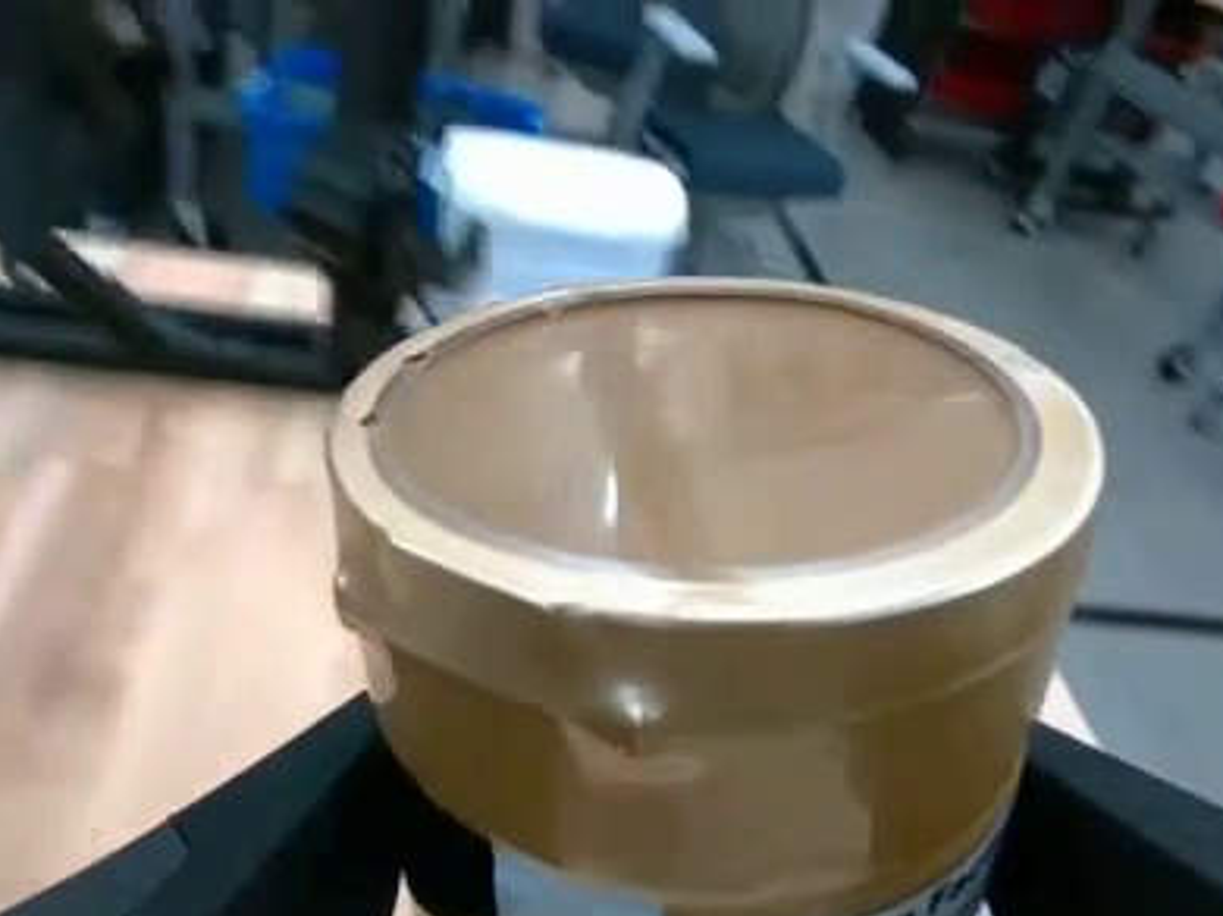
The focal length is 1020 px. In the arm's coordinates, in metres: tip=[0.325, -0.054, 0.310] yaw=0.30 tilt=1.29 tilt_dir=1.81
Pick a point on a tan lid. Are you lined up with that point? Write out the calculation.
Tan lid: pixel (641, 697)
Spot straight below the gripper: (695, 742)
Offset right in the picture ≈ -0.015 m
Offset up in the picture ≈ -0.031 m (measured in the arm's xy plane; from this camera angle, the point appears above the landing spot)
Picture right, in the arm's axes = (cos(yaw), sin(yaw)) = (cos(0.30), sin(0.30)) = (0.955, 0.296)
Picture up, in the arm's axes = (-sin(yaw), cos(yaw)) = (-0.296, 0.955)
Move = offset right × picture right + offset up × picture up = -0.015 × (0.955, 0.296) + (-0.031) × (-0.296, 0.955) = (-0.005, -0.034) m
Target = tip + move = (0.325, -0.054) + (-0.005, -0.034) = (0.320, -0.088) m
Distance to move = √((-0.005)² + (-0.034)²) = 0.034 m
Lined up (within 0.02 m)? 0.034 ≥ 0.02, so no
